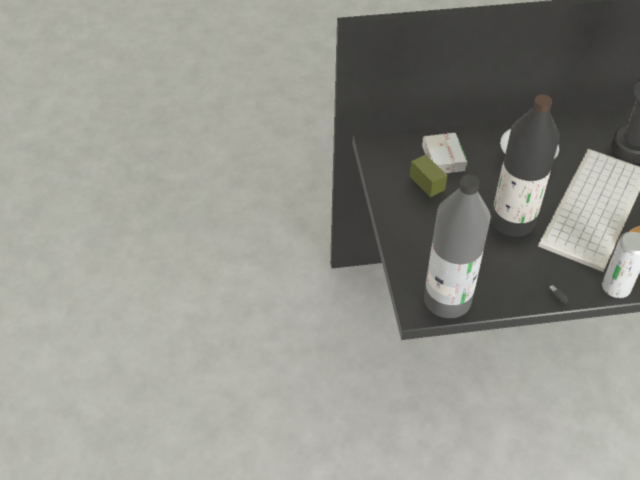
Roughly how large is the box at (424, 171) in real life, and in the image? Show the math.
True size: about 8.8 cm
Endpoints: (413, 160), (443, 190)
Apparent size = sqrt((443 - 413)^2 + (190 - 160)^2) = 42 px
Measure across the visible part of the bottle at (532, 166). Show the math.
True size: about 8.5 cm
Endpoints: (504, 159), (549, 171)
Apparent size = sqrt((549 - 504)^2 + (171 - 159)^2) = 47 px
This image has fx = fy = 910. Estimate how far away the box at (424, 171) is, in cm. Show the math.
Depth = focal length * true size / apparent size = 910 * 8.8 / 42 = 190.7 cm
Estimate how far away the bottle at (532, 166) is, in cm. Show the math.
Depth = focal length * true size / apparent size = 910 * 8.5 / 47 = 164.6 cm
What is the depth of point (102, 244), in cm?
263.9
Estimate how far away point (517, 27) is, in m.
2.032
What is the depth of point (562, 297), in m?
1.677
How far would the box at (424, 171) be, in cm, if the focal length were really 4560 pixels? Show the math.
Depth = focal length * true size / apparent size = 4560 * 8.8 / 42 = 955.4 cm
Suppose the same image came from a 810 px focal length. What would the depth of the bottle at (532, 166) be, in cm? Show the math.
Depth = focal length * true size / apparent size = 810 * 8.5 / 47 = 146.5 cm
